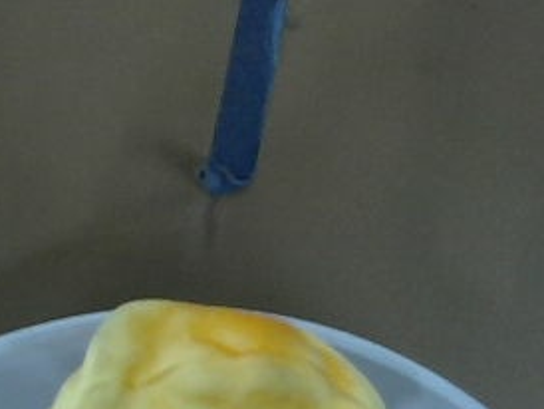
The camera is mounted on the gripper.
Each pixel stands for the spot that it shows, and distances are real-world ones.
Going straight from the spot at pixel [32, 42] to the spot at pixel [425, 64] covers 3 inches.
From the look of it, the spot at pixel [32, 42] is 7 inches from the camera.
From where the picture was taken, the spot at pixel [350, 354] is about 7 inches away.
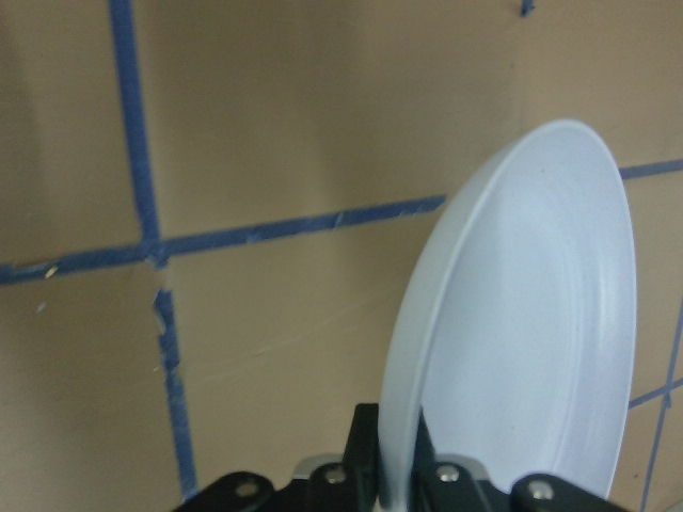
Going straight from the spot at pixel [320, 105] to the spot at pixel [359, 219] covers 3 inches.
From the look of it, the spot at pixel [359, 219] is 12 inches from the camera.
From where the picture was taken, the spot at pixel [349, 86] is about 11 inches away.
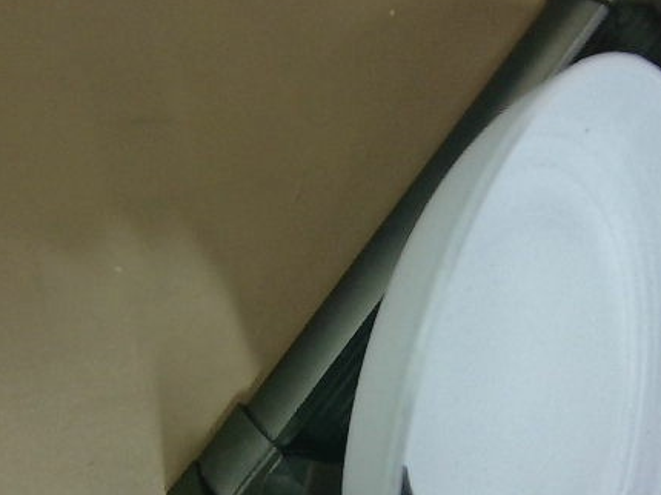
Going straight from the spot at pixel [225, 73] to the spot at pixel [458, 303] covers 3 inches.
From the look of it, the spot at pixel [481, 126] is 9 inches from the camera.
From where the picture was taken, the spot at pixel [274, 415] is about 9 inches away.
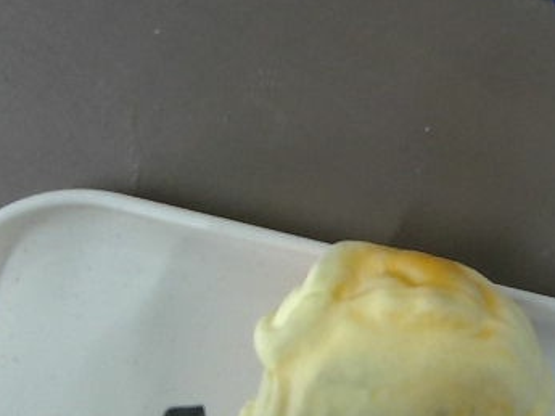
Going straight from the spot at pixel [31, 42] to the spot at pixel [147, 44] covers 1 inch.
From the look of it, the spot at pixel [361, 15] is 7 inches from the camera.
From where the picture was taken, the spot at pixel [31, 42] is about 7 inches away.
